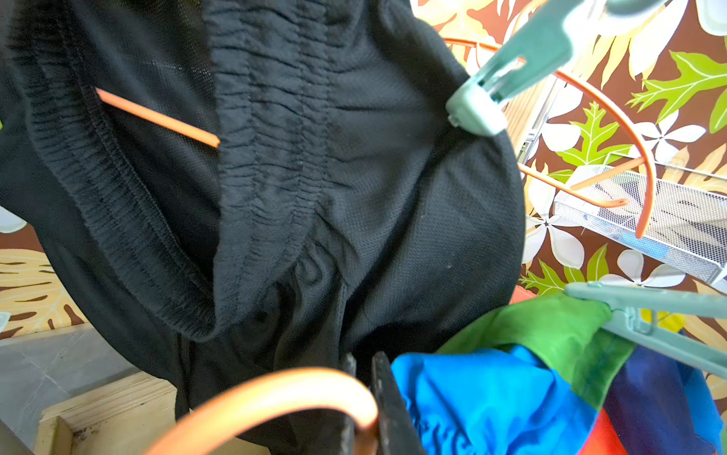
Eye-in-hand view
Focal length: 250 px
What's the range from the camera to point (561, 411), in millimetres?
105 mm.
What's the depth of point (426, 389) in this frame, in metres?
0.100 m.
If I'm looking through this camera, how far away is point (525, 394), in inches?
3.8 in.
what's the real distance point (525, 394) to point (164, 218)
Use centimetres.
25.4 cm.
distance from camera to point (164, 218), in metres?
0.204 m.
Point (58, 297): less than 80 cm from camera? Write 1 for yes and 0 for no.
1
